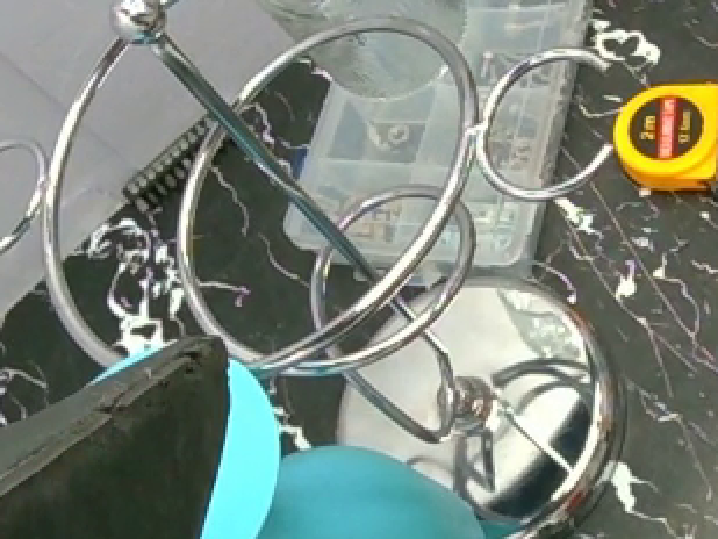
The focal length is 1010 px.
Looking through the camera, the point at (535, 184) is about 20.3 in away.
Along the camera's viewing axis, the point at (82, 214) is 26.3 in out.
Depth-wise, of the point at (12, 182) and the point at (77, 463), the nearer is the point at (77, 463).
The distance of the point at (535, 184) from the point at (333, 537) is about 9.7 in.
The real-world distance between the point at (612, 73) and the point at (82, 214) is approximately 13.4 in.
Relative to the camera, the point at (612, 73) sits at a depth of 22.2 in.
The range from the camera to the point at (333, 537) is 13.1 in.
